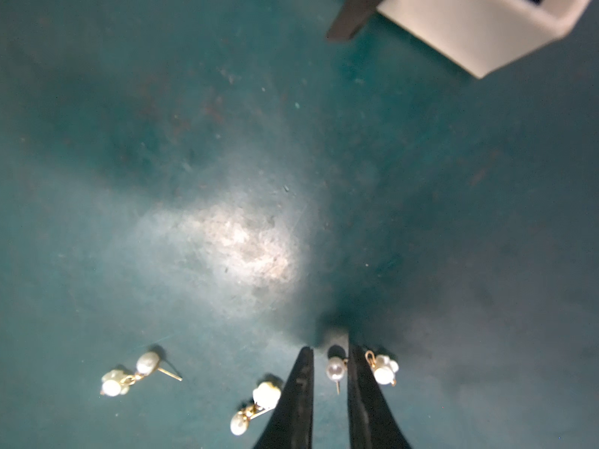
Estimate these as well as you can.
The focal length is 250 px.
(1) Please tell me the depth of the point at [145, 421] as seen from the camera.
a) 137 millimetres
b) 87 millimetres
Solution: a) 137 millimetres
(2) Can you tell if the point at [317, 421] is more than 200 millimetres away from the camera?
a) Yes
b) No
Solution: b) No
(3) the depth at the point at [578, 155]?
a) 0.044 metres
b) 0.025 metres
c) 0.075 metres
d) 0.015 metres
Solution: c) 0.075 metres
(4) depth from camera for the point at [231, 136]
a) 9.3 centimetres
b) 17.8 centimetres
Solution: a) 9.3 centimetres
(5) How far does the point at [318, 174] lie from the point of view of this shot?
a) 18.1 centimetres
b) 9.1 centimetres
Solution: b) 9.1 centimetres
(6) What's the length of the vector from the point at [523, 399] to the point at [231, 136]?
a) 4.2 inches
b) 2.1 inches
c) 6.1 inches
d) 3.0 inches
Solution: c) 6.1 inches
